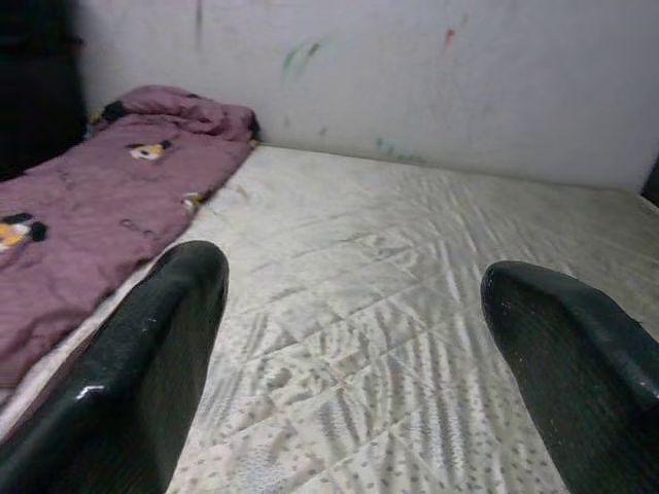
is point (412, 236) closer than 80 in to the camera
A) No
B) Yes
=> B)
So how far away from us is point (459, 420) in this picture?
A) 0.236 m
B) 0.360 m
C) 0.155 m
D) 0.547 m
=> D)
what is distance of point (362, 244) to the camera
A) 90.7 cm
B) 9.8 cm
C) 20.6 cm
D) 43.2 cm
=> A)
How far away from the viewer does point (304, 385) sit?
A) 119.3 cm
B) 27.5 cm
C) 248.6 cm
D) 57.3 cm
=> D)
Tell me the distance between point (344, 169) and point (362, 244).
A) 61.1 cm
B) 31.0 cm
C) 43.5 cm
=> C)
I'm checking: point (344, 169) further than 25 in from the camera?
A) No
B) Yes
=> B)
